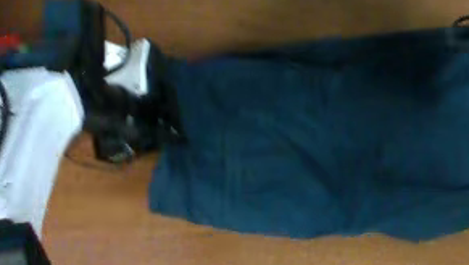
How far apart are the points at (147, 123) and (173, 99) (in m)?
0.040
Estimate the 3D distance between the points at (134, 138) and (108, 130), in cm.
3.8
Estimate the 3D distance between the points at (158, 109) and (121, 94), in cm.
5.0
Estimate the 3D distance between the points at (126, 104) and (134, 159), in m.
0.081
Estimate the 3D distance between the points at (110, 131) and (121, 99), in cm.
3.4
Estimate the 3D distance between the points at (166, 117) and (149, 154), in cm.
5.1
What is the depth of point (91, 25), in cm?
72.2
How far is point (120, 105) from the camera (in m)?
0.731
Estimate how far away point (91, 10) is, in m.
0.727
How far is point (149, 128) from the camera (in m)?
0.772
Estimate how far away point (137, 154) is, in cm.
78.4
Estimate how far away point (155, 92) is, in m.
0.786
